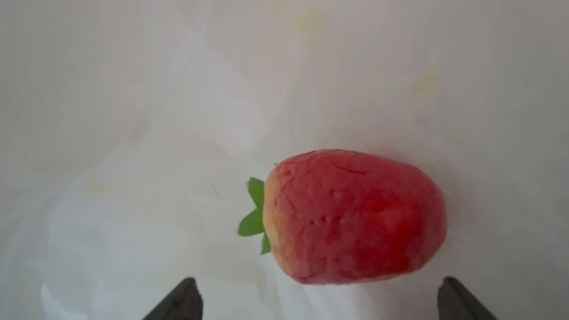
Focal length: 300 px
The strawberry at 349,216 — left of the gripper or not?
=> No.
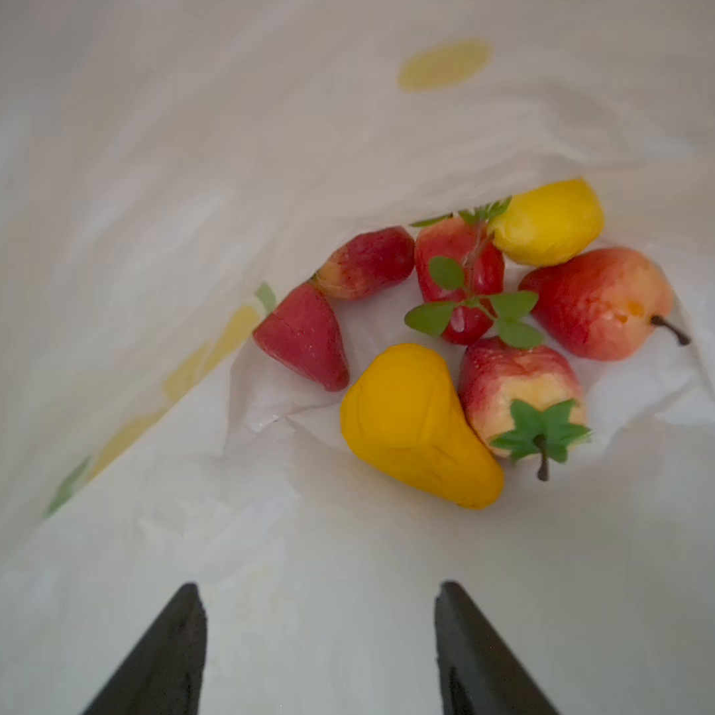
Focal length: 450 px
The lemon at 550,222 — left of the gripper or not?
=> No.
